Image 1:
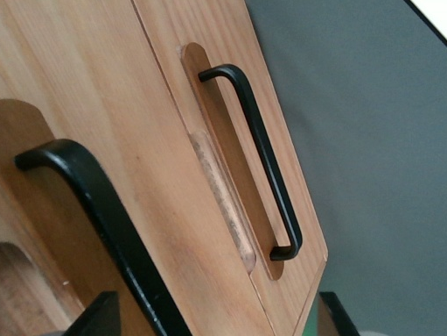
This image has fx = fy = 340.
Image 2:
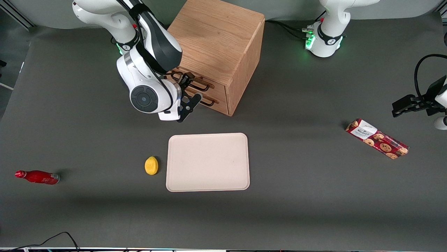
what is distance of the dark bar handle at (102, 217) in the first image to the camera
Approximately 13 centimetres.
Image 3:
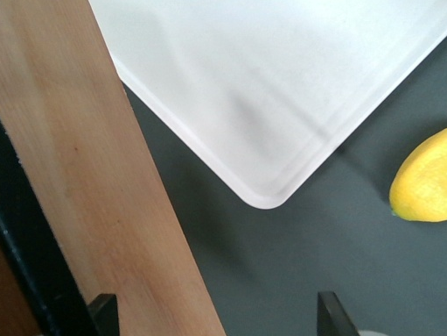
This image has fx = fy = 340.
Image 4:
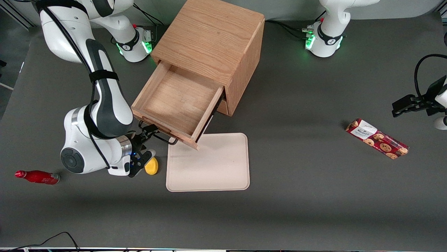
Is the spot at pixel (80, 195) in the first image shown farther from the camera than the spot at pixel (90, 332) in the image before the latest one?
Yep.
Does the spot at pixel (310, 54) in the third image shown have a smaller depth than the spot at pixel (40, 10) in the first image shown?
Nope.
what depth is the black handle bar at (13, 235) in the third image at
Approximately 9 centimetres.
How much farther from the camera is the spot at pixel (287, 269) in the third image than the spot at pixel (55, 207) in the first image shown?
22 centimetres.
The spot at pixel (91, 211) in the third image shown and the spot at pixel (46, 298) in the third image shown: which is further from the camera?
The spot at pixel (91, 211) in the third image shown.
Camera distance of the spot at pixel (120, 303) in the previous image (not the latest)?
Approximately 17 centimetres.
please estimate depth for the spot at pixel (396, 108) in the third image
Approximately 28 centimetres.
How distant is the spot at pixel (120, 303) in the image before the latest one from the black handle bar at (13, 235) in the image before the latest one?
Approximately 9 centimetres.
